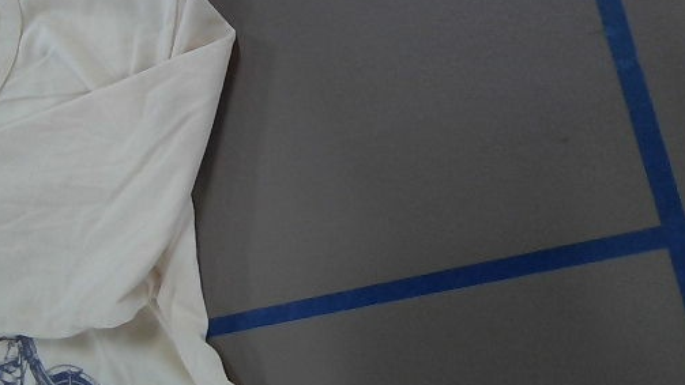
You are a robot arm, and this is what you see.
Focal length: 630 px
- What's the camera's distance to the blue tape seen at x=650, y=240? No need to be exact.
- 28 cm
